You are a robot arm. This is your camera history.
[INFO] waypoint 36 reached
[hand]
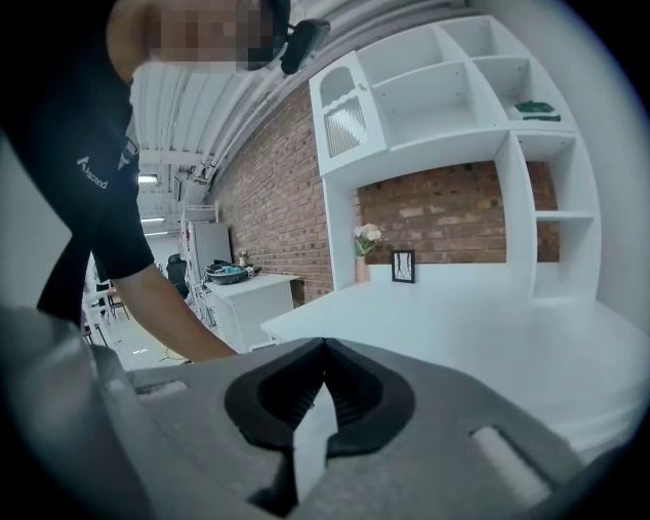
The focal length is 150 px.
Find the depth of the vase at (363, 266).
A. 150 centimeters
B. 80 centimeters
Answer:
B.
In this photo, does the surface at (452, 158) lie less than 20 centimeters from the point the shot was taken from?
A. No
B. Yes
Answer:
A.
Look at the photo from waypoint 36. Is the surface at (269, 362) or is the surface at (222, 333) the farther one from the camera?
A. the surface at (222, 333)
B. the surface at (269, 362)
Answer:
A.
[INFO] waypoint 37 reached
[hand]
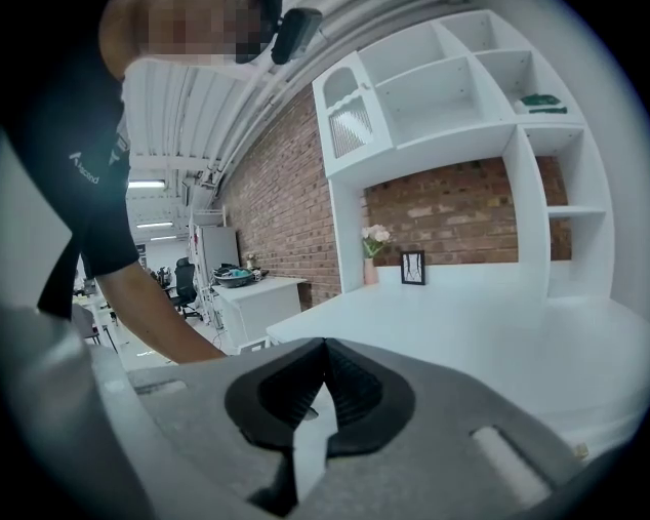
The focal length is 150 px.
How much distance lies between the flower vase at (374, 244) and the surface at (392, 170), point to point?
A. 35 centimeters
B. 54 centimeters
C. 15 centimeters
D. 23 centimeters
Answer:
A.
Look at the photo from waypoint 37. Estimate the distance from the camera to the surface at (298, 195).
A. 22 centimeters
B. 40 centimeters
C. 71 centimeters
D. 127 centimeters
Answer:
D.
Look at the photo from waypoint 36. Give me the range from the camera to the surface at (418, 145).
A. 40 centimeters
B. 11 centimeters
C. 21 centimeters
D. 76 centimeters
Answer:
A.
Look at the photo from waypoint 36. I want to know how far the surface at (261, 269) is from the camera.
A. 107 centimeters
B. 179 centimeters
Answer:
B.
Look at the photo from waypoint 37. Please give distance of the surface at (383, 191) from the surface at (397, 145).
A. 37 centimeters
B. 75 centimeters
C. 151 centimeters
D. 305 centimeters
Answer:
A.
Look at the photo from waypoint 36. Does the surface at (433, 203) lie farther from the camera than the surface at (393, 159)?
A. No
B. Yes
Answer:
B.
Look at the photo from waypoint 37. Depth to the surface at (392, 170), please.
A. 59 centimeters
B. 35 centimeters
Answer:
A.
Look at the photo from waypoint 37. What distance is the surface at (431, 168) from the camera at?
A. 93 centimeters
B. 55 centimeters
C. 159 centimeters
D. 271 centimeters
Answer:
B.
